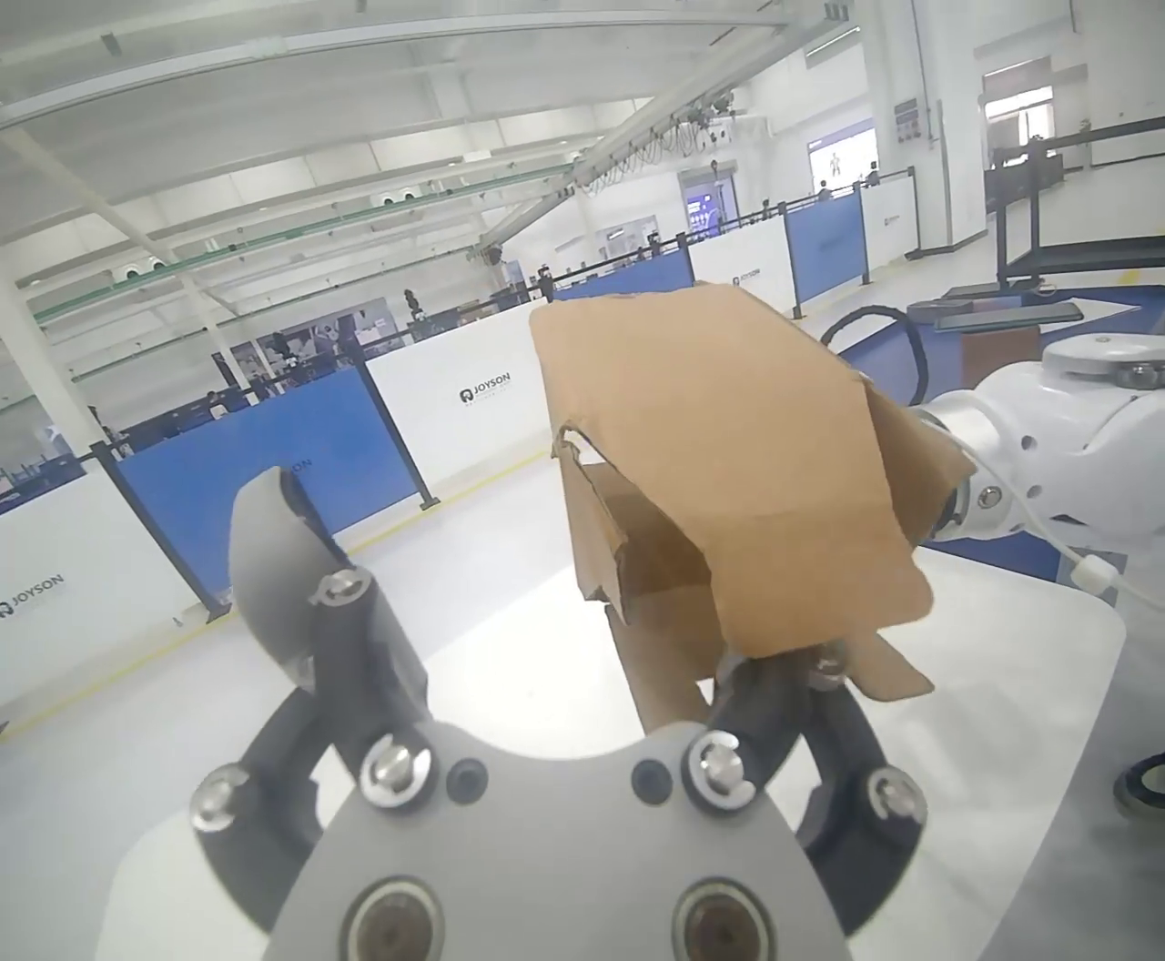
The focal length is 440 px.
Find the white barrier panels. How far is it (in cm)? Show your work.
Position in the image: (435, 440)
Opposite edges: (453, 330), (504, 464)
Size in the image = √((504 − 453)² + (464 − 330)²) = 143 px
Real size ≈ 106.5 cm
Depth = focal length × real size ÷ size in the image = 440 × 106.5 ÷ 143 = 327.7 cm
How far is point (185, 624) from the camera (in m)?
2.720
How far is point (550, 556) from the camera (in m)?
2.133
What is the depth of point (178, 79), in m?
2.851
